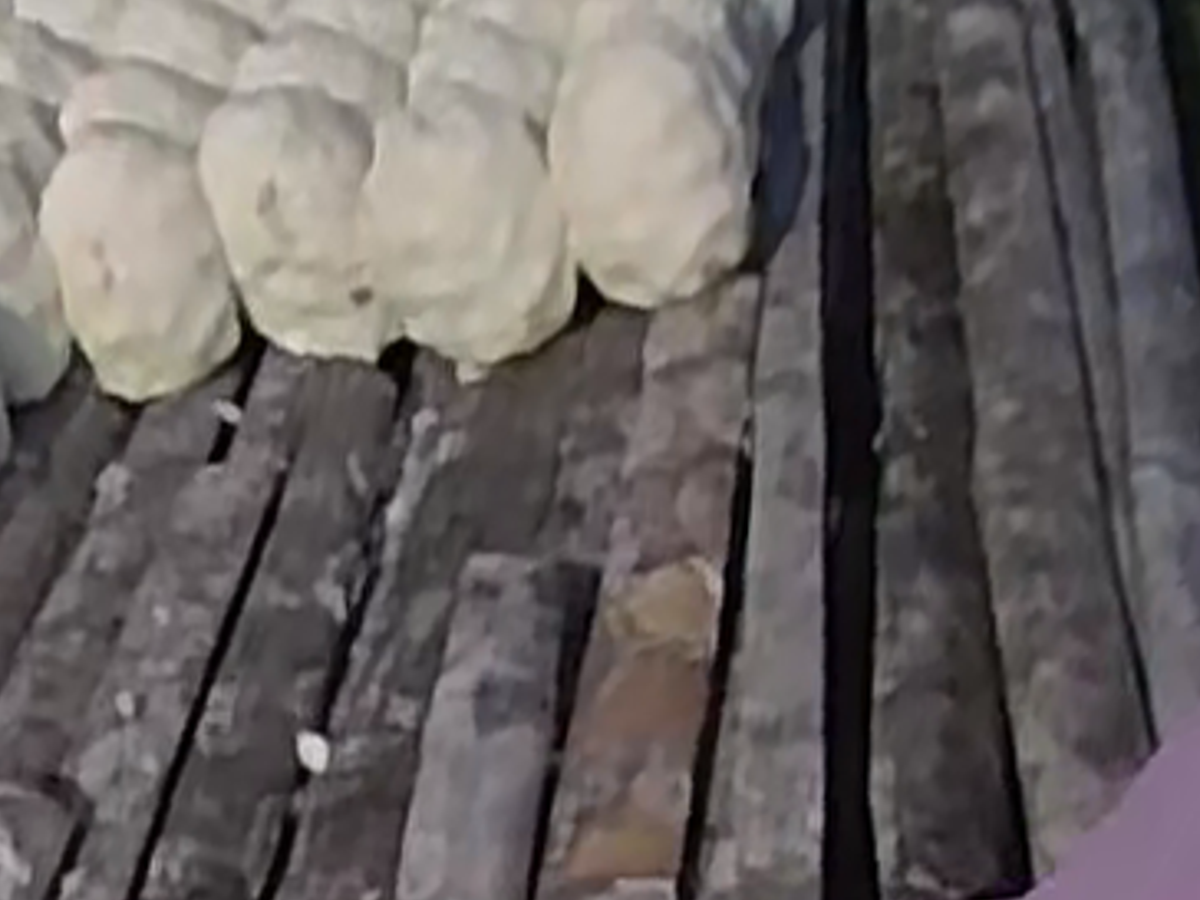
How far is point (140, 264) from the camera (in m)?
1.025
